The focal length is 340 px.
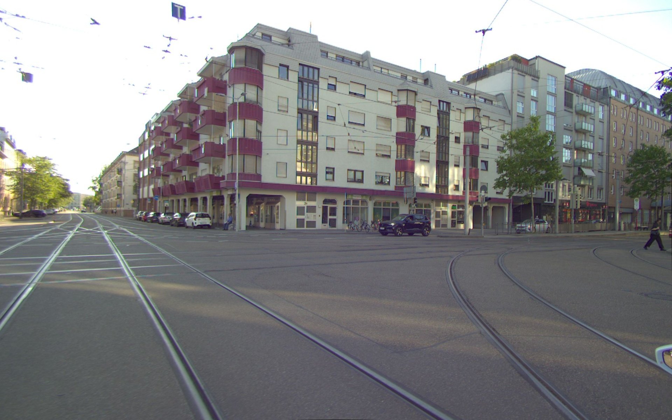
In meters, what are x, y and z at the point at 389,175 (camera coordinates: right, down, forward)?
(5.34, -3.79, 36.55)

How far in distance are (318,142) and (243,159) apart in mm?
7633

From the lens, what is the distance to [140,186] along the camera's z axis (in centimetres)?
6811

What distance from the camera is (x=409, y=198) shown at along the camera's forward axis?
1297 inches

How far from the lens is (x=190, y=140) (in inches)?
1530

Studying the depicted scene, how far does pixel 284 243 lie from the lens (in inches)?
608

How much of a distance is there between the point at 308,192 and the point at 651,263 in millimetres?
24467

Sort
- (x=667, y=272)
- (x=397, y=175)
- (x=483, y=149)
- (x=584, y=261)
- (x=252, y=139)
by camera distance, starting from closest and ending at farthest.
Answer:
(x=667, y=272) < (x=584, y=261) < (x=252, y=139) < (x=397, y=175) < (x=483, y=149)

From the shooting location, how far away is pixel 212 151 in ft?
101

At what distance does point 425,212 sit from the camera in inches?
1601

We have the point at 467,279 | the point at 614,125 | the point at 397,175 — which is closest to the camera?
the point at 467,279

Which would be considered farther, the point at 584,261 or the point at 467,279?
the point at 584,261

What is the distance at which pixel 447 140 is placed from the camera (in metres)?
41.1

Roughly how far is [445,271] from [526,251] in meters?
7.37

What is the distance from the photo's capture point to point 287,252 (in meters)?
12.3

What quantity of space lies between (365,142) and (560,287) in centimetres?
2896

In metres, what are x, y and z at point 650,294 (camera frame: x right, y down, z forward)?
(6.30, 1.58, 6.96)

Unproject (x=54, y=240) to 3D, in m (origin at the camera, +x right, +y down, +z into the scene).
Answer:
(-12.77, 1.19, 15.49)

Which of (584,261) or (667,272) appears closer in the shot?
(667,272)

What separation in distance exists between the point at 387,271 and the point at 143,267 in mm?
6248

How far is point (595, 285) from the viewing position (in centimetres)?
757

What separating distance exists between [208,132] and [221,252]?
2601 cm

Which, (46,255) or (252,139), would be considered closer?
(46,255)
